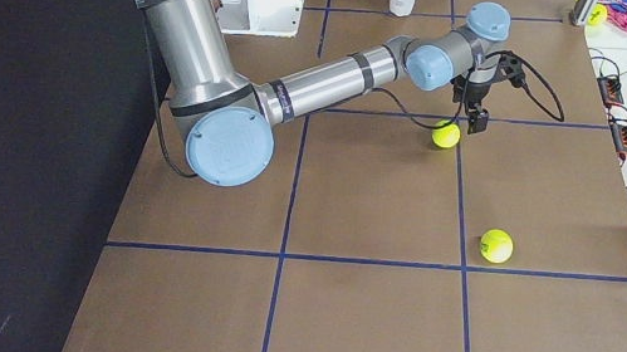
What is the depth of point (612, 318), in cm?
94.4
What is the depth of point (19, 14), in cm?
82.5
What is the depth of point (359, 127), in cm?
122.0
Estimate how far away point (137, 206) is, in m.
1.086
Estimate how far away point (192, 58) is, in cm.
61.1
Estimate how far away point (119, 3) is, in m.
1.155
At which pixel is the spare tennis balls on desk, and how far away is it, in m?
(597, 16), 1.553 m
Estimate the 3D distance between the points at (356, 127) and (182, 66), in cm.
64.7
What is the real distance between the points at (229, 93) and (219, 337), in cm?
56.8
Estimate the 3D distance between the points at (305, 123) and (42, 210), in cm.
59.9
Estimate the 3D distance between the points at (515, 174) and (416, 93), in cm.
34.4
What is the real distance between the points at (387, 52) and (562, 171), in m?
0.570
